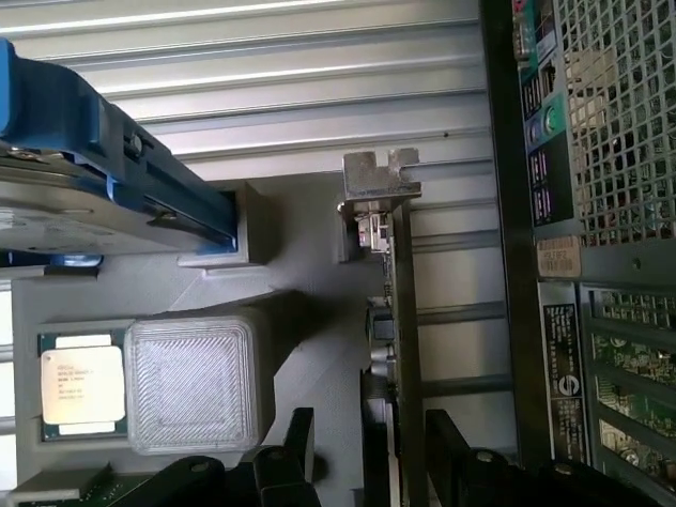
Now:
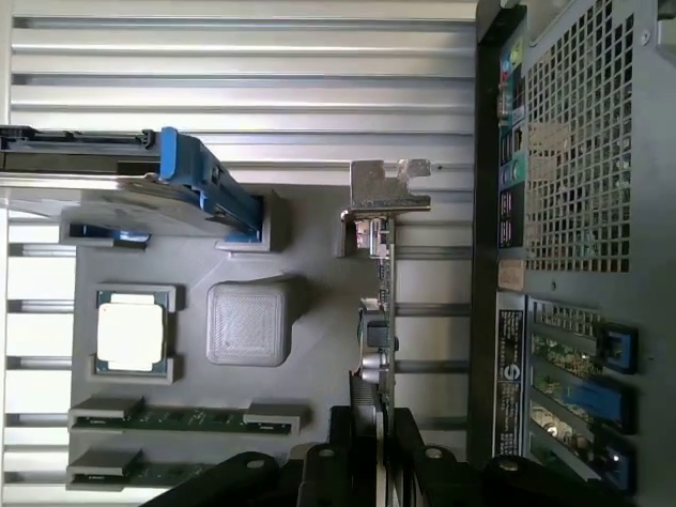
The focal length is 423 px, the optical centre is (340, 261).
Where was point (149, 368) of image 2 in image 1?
[111, 428]
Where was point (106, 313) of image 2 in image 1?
[50, 363]
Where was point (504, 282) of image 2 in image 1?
[548, 270]
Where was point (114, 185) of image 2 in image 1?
out of view
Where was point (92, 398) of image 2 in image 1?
[42, 473]
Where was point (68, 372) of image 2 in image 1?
[14, 440]
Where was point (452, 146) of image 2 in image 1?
[461, 106]
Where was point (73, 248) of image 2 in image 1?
[7, 282]
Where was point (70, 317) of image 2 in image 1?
[10, 367]
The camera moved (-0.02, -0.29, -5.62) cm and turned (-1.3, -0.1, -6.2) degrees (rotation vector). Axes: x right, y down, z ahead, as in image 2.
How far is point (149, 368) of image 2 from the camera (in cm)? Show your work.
In image 1: (111, 428)
Lens distortion: small
Corrected for the turn = (111, 428) rotated by (1.3, 0.1, 6.2) degrees = (98, 392)
Parallax in x = 98 - 149 = -51 px
Pixels from centre = 98 - 340 = -242 px
Depth = (focal length · move right - pixels from centre · move ahead) / parallax = (423 · (-0.02) - (-242) · (-5.62)) / (-51) = (-8.46 - 1360.04) / (-51) = -1368.5 / (-51) = 26.8 cm
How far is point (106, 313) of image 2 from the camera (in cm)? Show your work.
In image 1: (50, 363)
Lens distortion: small
Corrected for the turn = (50, 363) rotated by (1.3, 0.1, 6.2) degrees = (44, 321)
Parallax in x = 44 - 106 = -62 px
Pixels from centre = 44 - 340 = -296 px
Depth = (focal length · move right - pixels from centre · move ahead) / parallax = (423 · (-0.02) - (-296) · (-5.62)) / (-62) = (-8.46 - 1663.52) / (-62) = -1671.98 / (-62) = 27.0 cm
